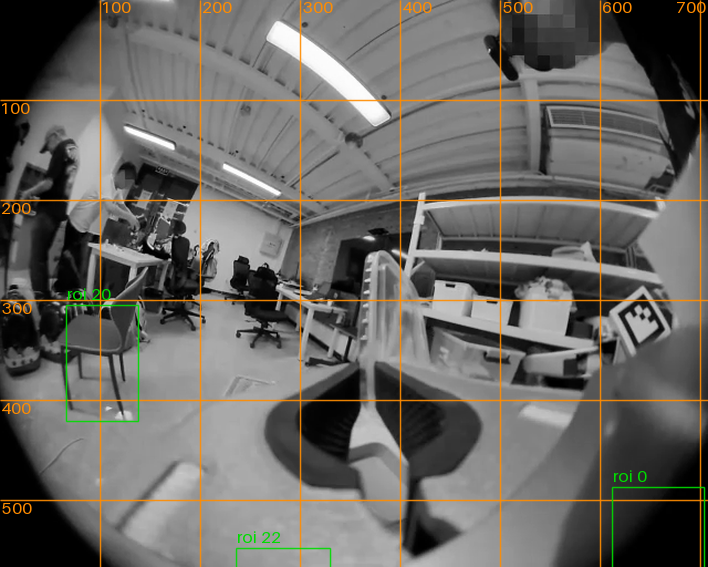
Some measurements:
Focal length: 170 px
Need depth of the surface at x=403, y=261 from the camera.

1.47 m

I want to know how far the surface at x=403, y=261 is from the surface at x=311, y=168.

2.38 m

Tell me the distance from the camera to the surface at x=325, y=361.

1.88 m

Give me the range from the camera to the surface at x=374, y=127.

1.52 m

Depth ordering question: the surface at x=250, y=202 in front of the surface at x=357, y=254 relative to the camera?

no

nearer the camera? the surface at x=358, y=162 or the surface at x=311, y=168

the surface at x=358, y=162

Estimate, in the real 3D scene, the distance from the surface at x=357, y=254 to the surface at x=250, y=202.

3.49 m

